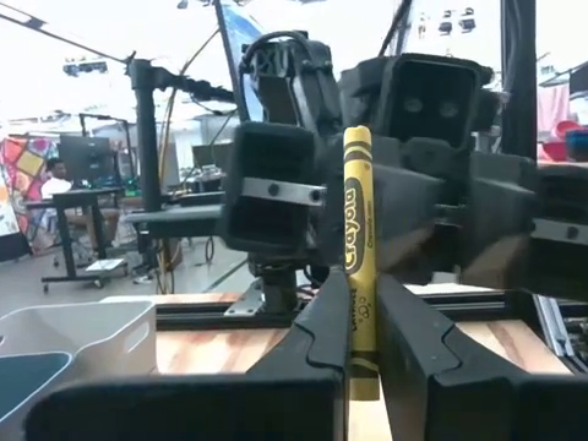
What's your best estimate of how long the yellow crayon is? Answer in mm.
76 mm
The yellow crayon — depth? Answer in mm.
118 mm
